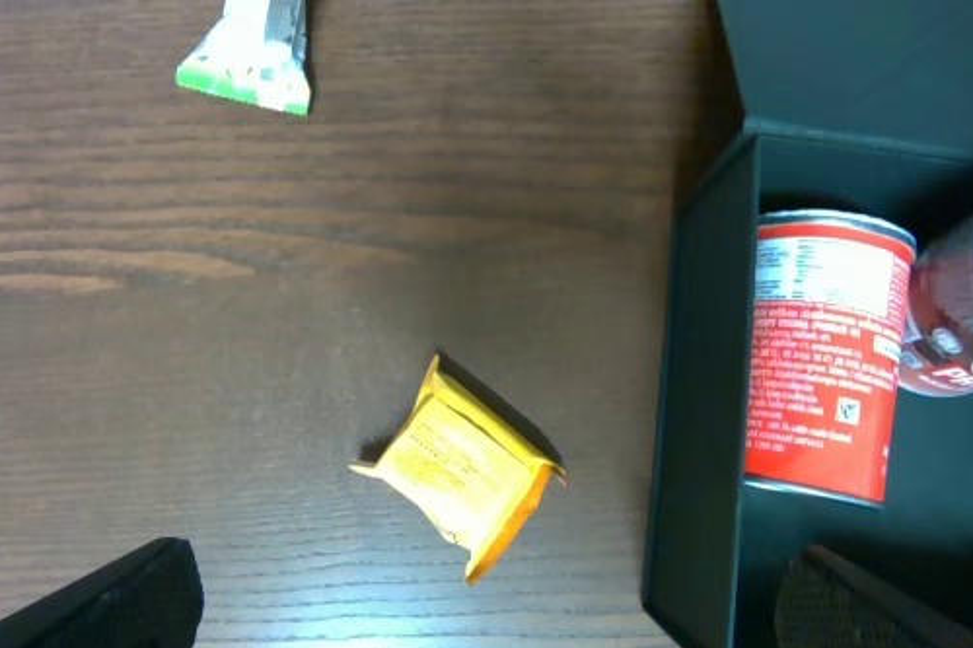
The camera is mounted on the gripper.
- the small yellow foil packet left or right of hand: left
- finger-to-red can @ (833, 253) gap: 7.6 in
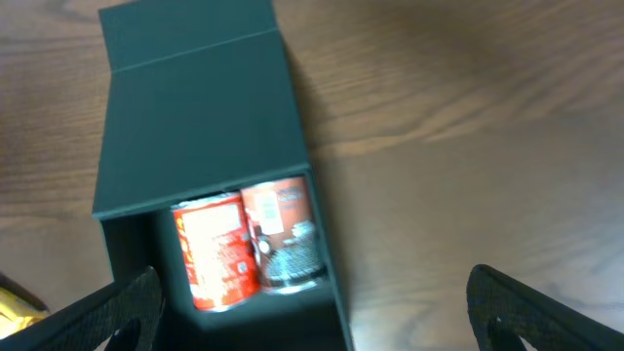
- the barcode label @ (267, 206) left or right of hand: left
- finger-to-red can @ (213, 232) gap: 8.4 in
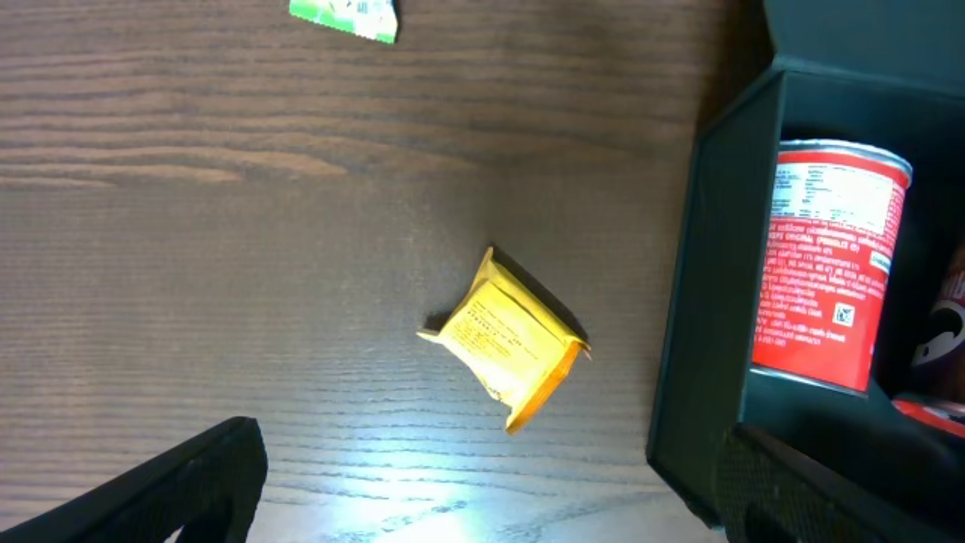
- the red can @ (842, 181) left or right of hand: right
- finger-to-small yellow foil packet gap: 5.7 in
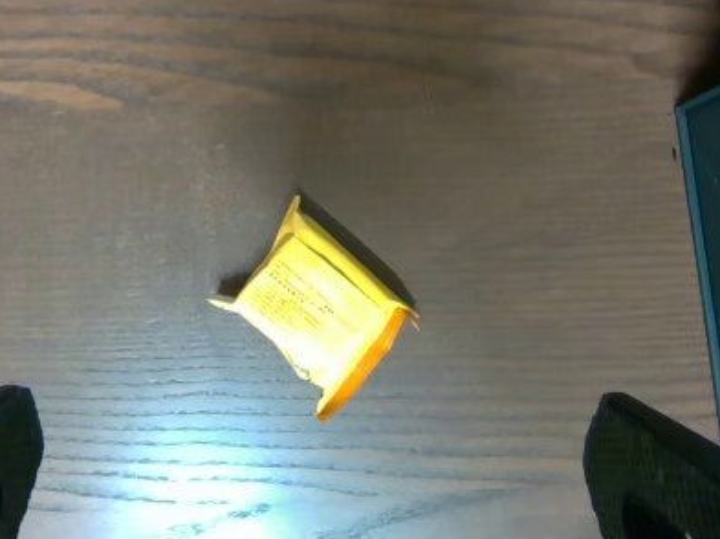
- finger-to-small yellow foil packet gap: 5.8 in
